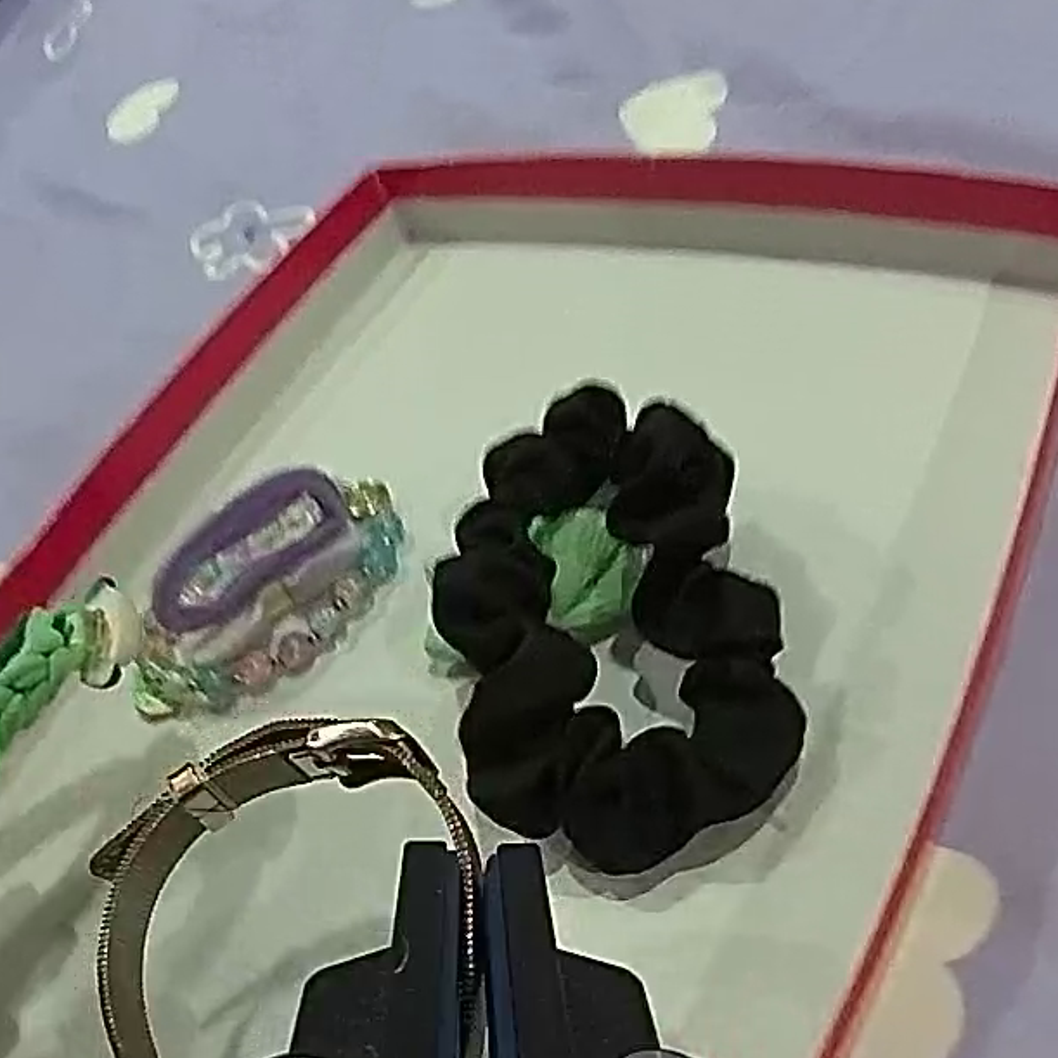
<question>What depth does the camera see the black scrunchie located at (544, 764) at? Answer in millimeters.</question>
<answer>About 171 mm</answer>
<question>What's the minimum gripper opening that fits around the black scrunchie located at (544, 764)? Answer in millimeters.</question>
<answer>About 53 mm</answer>
